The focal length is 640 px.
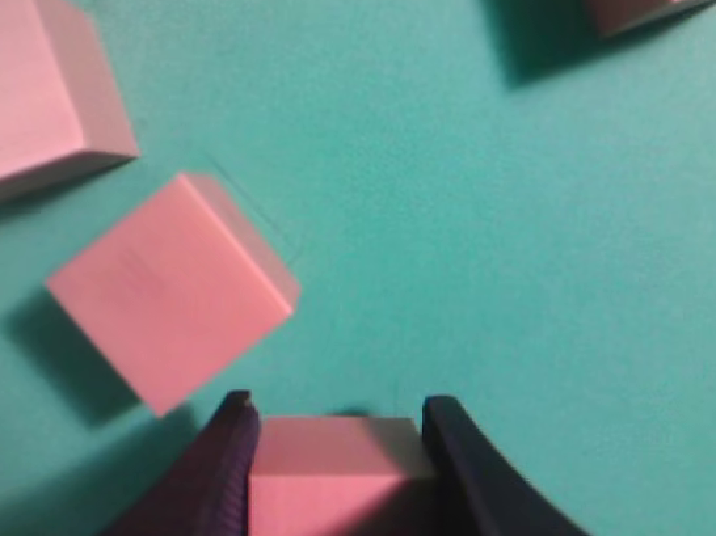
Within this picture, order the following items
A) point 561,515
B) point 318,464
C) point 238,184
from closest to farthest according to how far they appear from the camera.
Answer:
point 561,515 < point 318,464 < point 238,184

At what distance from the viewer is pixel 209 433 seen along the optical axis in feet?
0.32

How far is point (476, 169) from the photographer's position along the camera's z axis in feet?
0.46

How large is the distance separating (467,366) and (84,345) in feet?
0.27

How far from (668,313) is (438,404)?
66 mm

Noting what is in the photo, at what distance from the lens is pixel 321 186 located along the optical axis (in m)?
0.14

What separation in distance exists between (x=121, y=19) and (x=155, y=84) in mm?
15

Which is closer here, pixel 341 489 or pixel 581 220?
pixel 341 489

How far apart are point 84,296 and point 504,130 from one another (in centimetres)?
9.0

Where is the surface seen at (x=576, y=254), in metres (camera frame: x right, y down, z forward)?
(0.048, -0.003, 0.142)

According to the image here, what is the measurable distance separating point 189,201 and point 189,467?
1.67 inches

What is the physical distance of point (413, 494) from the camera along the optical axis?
100 mm

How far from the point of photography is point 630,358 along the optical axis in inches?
5.74

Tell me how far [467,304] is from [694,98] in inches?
2.62

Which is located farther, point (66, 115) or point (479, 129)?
point (479, 129)

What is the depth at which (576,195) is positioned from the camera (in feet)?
0.46

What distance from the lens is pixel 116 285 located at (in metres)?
0.11

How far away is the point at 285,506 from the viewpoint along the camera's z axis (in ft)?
0.33

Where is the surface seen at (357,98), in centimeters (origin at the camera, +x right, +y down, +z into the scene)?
(0.0, -3.6, 13.5)

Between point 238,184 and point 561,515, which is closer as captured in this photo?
point 561,515

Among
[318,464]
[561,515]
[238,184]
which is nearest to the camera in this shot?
[561,515]

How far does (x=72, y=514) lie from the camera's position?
0.469ft

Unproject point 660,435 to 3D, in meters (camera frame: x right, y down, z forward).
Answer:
(0.068, 0.038, 0.148)
